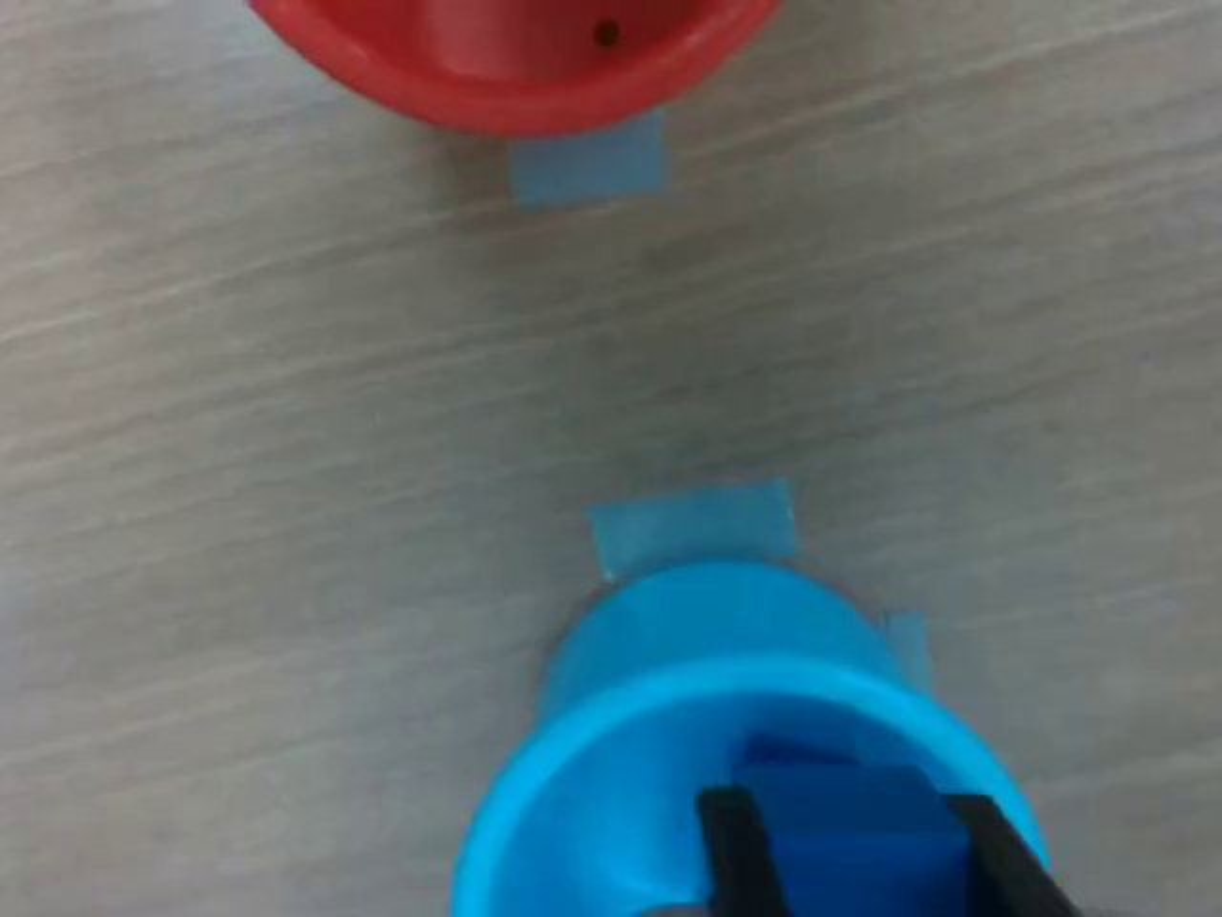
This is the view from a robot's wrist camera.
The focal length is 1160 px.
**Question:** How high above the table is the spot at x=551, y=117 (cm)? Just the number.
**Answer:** 7.5

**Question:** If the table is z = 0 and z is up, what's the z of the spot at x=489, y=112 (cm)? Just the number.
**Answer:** 7.5

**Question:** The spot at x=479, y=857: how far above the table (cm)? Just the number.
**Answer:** 7.5

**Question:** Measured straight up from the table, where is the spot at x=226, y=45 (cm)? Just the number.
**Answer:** 0.0

